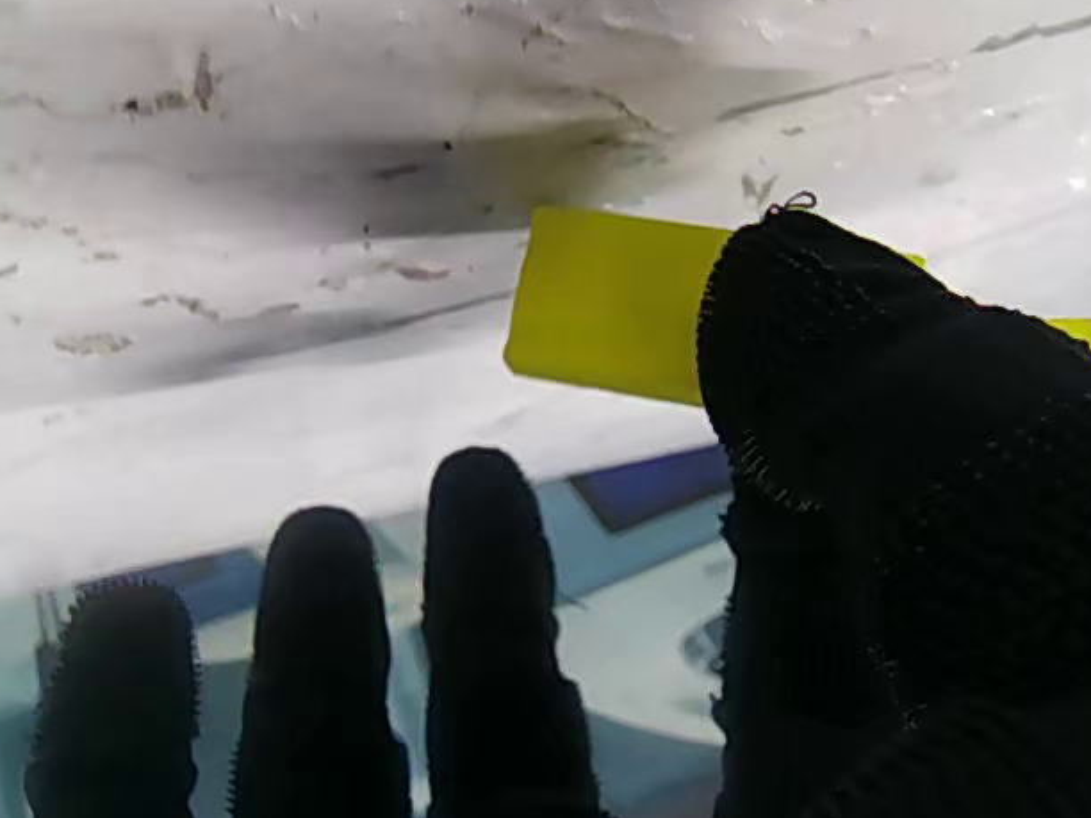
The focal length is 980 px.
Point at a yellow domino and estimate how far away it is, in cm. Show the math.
Pixel: (607, 307)
Opposite edges: (599, 387), (630, 217)
Size in the image = sqrt((630 - 599)**2 + (387 - 217)**2) = 173 px
True size ~ 2.0 cm
Distance from the camera = focal length * true size / size in the image = 980 * 2.0 / 173 = 11.3 cm
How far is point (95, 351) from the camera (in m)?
0.13
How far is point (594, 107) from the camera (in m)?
0.10
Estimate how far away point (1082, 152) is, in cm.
15.5
